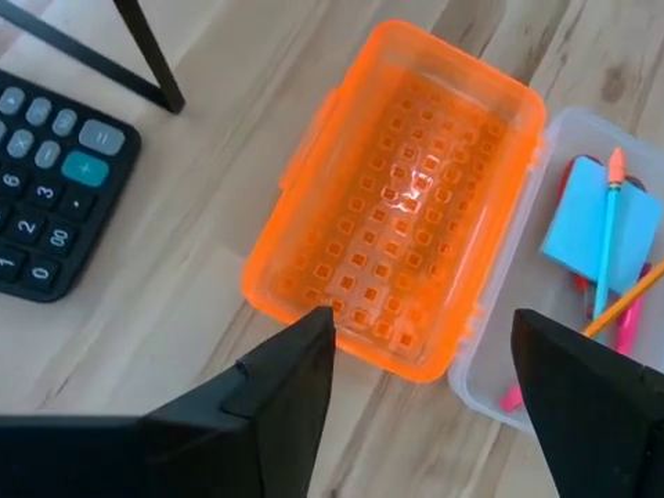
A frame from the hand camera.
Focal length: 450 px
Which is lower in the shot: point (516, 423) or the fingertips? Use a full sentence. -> In the shot, point (516, 423) appears lower than the fingertips.
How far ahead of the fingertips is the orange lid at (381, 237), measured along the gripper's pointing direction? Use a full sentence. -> Along where the gripper points, the separation between its tips and the orange lid at (381, 237) is 19.8 cm.
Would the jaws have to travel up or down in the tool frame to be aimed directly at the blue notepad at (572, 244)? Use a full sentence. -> For pointing at the blue notepad at (572, 244), the required vertical shift in the gripper frame is down.
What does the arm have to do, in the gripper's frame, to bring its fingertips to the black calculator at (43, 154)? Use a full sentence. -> The hand-frame displacement from the fingertips to the black calculator at (43, 154) is 21.6 cm to the left, 2.1 cm up and 16.8 cm forward.
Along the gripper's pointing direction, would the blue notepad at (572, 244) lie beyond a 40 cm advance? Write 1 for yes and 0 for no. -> 0
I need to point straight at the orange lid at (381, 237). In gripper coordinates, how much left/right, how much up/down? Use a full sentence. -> The alignment correction needed for the orange lid at (381, 237) in the gripper's own frame is 1.8 cm to the left and 4.0 cm down.
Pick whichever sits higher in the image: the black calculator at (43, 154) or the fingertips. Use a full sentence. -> In the image, the black calculator at (43, 154) appears higher than the fingertips.
